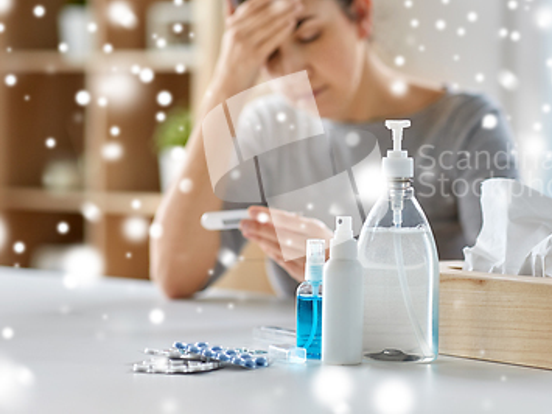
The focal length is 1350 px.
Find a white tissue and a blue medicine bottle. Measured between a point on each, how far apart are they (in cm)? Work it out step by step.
White tissue: at (524, 231), depth ≈ 126.5 cm
Blue medicine bottle: at (311, 301), depth ≈ 121.8 cm
Gap across the image ≈ 20.5 cm
Depth gap = 126.5 − 121.8 = 4.7 cm
Total distance = √(gap across the image² + depth gap²) = √(20.5² + 4.7²) = 21.0 cm
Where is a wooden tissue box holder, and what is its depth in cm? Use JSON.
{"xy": [543, 318], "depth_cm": 118.7}
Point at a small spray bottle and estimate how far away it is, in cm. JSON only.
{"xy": [342, 299], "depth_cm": 117.9}
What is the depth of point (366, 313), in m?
1.210
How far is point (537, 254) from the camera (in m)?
1.235
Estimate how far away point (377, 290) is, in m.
1.206
